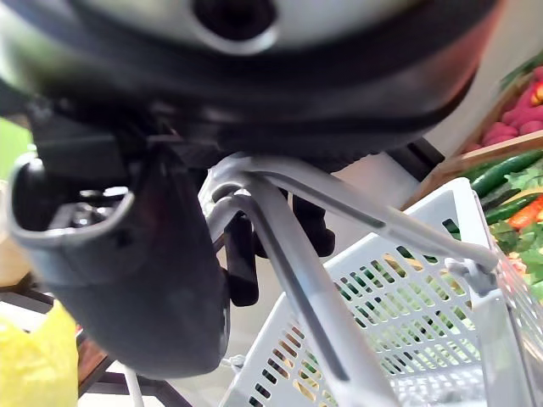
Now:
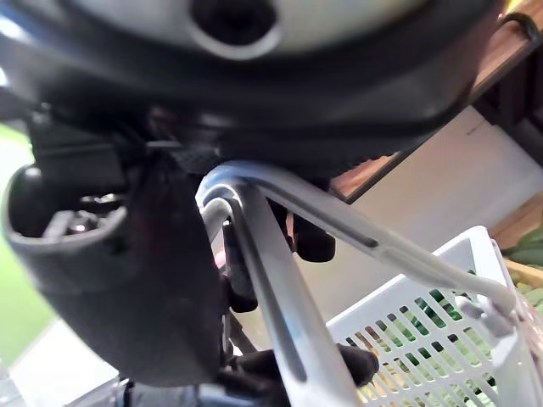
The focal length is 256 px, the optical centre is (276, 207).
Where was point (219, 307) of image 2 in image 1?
on the gripper
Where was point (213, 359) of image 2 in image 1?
on the gripper
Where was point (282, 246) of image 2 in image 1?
moved
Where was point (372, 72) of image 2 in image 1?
on the gripper
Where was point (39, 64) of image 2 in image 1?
moved
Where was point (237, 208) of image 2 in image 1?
moved
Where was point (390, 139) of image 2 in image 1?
on the gripper
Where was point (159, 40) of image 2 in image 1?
on the gripper
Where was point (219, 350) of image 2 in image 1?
on the gripper
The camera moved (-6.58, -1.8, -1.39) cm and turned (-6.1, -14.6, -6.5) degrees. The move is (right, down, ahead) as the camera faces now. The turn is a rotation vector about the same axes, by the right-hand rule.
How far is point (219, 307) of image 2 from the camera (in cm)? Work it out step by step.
Same point in image 1: it moves with the camera, so can't triangulate
Depth ≈ 7.9 cm
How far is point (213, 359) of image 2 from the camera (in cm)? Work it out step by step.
Same point in image 1: it moves with the camera, so can't triangulate
Depth ≈ 7.7 cm
